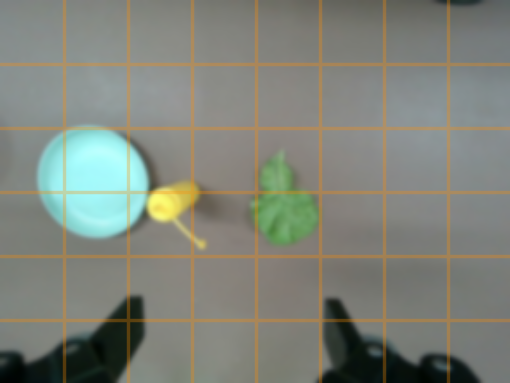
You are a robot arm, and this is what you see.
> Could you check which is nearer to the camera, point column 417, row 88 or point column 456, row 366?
point column 456, row 366
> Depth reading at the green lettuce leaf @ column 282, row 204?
22.0 inches
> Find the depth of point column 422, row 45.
20.5 inches
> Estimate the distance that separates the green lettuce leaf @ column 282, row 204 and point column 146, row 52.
14.1 inches
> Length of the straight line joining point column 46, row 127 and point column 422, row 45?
26.8 inches
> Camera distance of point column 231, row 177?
22.2 inches
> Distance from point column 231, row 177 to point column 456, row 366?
19.3 inches
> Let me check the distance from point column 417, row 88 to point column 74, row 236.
27.0 inches
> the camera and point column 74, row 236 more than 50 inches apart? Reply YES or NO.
NO
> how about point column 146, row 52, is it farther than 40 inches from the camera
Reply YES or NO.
NO
